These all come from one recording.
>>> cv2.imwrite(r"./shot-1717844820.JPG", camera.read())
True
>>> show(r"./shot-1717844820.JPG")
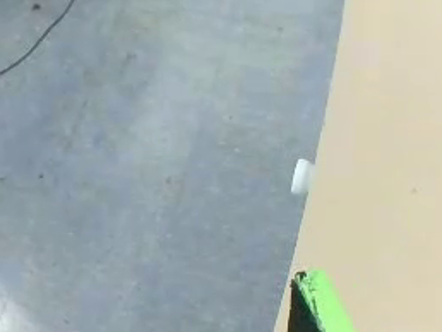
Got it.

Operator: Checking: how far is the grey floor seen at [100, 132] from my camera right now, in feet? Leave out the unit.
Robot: 5.0
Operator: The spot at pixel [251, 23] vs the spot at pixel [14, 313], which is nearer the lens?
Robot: spot at pixel [14, 313]
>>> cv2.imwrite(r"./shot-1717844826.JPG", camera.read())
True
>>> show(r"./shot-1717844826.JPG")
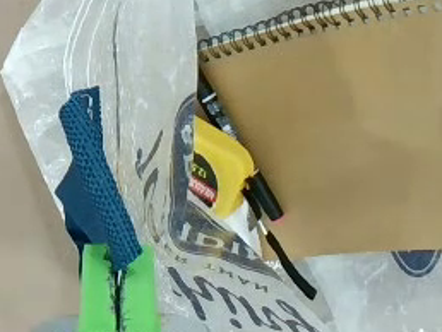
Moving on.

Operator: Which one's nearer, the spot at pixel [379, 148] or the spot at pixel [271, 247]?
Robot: spot at pixel [379, 148]
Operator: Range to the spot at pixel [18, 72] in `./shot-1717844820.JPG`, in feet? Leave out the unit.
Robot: 5.3
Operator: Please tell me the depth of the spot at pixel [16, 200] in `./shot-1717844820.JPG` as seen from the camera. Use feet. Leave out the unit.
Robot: 4.9
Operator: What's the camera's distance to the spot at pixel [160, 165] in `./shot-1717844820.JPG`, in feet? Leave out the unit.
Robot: 4.9
